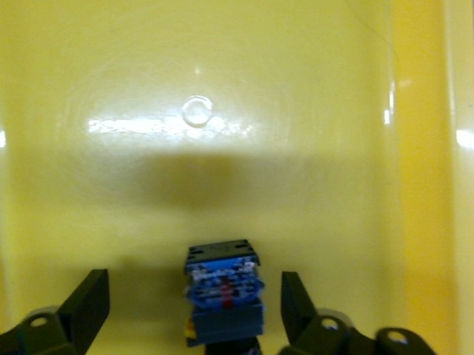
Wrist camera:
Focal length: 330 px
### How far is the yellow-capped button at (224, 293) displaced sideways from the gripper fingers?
Right 0.013 m

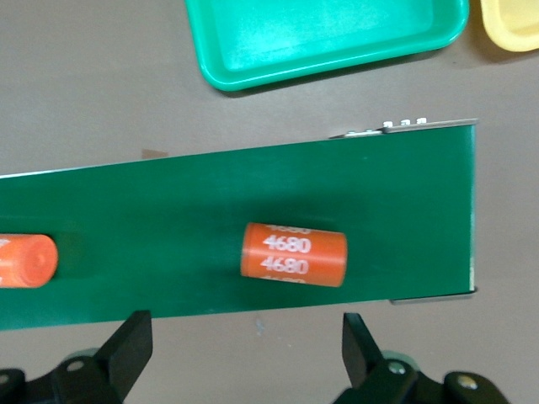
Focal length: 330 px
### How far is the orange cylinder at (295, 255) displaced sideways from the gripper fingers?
Right 0.030 m

